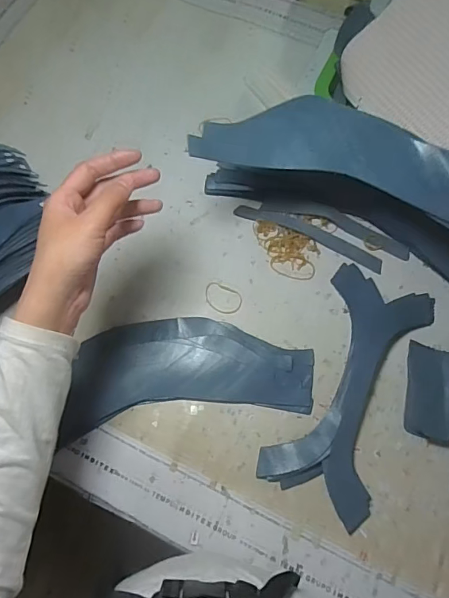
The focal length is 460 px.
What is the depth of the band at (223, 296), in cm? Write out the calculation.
Edges: (205, 299), (242, 299)
True span ≈ 4.3 cm
Span in the image = 242 - 205 = 37 px
Depth = focal length × true span / span in the image = 460 × 4.3 / 37 = 53.5 cm
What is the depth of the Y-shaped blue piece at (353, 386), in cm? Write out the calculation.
Edges: (428, 294), (338, 516)
True span ≈ 25.5 cm
Span in the image = √((428 - 338)² + (516 - 294)²) = 240 px
Depth = focal length × true span / span in the image = 460 × 25.5 / 240 = 48.9 cm
